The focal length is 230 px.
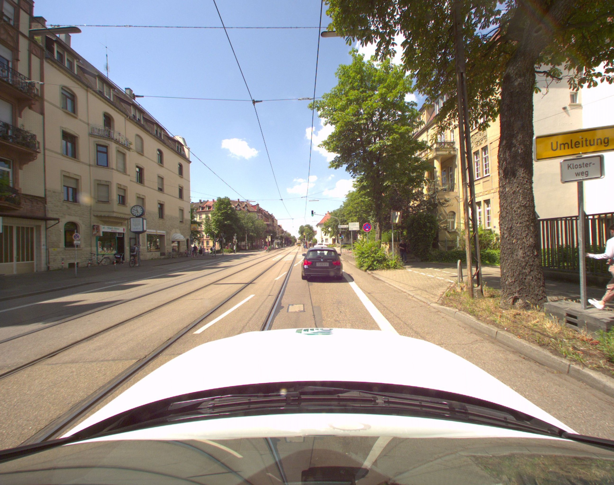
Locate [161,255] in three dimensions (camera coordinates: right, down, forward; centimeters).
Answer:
(-1905, 181, 2917)

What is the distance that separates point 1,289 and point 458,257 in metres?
22.7

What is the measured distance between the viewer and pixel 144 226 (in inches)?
762

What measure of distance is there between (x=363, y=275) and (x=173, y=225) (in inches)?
1202

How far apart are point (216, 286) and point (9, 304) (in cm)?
592

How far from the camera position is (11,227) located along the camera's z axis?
47.1ft

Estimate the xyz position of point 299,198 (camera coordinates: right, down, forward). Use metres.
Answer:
(-1.06, -3.83, 20.68)

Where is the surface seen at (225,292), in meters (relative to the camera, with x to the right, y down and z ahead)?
(-2.87, 1.69, 7.71)

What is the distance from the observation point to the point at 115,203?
20.8 meters

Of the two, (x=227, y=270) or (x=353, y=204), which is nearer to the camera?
(x=227, y=270)

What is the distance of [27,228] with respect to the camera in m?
15.2

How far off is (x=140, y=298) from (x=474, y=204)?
9.66 m

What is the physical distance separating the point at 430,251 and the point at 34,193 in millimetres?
28803

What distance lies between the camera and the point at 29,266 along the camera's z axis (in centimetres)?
1521

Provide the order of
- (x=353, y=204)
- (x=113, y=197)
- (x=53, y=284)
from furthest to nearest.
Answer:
(x=353, y=204)
(x=113, y=197)
(x=53, y=284)

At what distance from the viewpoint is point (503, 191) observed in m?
4.53

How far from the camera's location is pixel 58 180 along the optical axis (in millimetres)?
17038

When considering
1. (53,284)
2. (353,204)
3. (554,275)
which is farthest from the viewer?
(353,204)

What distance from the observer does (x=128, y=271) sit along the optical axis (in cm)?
1668

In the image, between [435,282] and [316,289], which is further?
[435,282]

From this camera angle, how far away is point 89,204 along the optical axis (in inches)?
764

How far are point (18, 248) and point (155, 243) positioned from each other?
15.3 m
